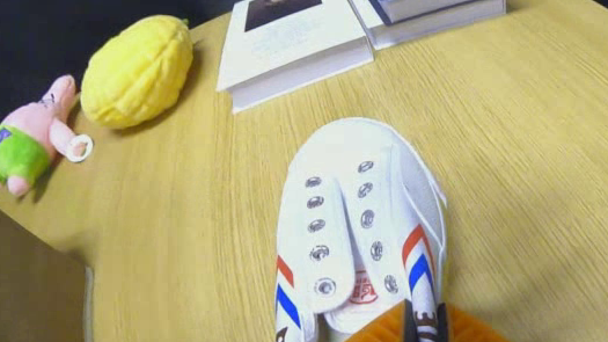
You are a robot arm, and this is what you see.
> Out of the yellow lemon toy at (x=138, y=71) and the wooden table at (x=605, y=182), which one is the farther away? Tell me briefly.
the yellow lemon toy
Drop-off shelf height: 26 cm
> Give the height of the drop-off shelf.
26 cm
> what is the distance from camera to point (x=437, y=16) minus the distance to point (x=554, y=314)
Give it in millimeters. Answer in a sentence.
Point (x=437, y=16) sits 191 mm further back.
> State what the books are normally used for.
Reading
> Tell me the distance from the viewpoint to the flat white book at (x=291, y=35). Give it in millimeters. Tell me briefly.
Depth: 397 mm.
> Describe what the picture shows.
A white shoe with red and blue stripes sits on a wooden table near some books, a yellow plush toy and a pink and green plush toy.
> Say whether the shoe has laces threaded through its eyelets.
No, the eyelets are empty.
